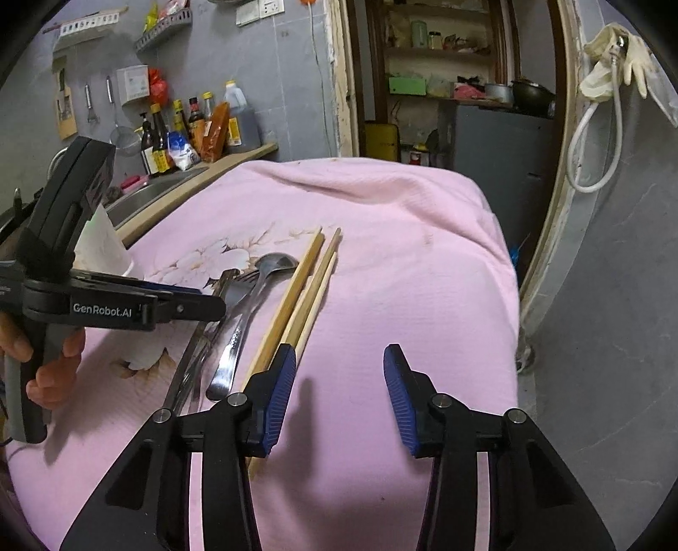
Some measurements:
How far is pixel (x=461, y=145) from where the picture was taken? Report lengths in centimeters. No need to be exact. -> roughly 86 cm
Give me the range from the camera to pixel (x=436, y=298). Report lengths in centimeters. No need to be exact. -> roughly 18 cm
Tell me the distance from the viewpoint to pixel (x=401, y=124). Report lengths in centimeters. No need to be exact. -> roughly 163 cm
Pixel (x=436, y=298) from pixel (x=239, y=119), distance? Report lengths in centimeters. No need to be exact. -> roughly 76 cm
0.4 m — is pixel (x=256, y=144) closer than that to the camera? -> no
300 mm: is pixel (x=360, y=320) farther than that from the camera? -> no
